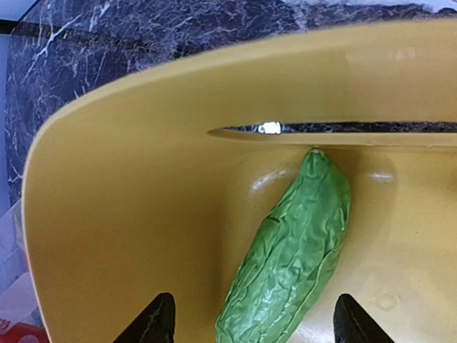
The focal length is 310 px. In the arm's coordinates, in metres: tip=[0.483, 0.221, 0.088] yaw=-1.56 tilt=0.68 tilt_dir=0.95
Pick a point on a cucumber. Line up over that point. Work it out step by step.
Cucumber: pixel (286, 268)
Spot straight below the gripper: (291, 280)
Error right in the picture ≈ -0.002 m
Error up in the picture ≈ 0.005 m
Picture right, in the arm's axes = (cos(yaw), sin(yaw)) = (cos(-1.56), sin(-1.56)) = (0.011, -1.000)
Picture up, in the arm's axes = (-sin(yaw), cos(yaw)) = (1.000, 0.011)
Move = error right × picture right + error up × picture up = -0.002 × (0.011, -1.000) + 0.005 × (1.000, 0.011) = (0.005, 0.002) m
New position = tip + move = (0.483, 0.221) + (0.005, 0.002) = (0.488, 0.223) m
Length of the move = √(0.005² + 0.002²) = 0.005 m
Already lined up (within 0.02 m)? 0.005 < 0.02, so yes
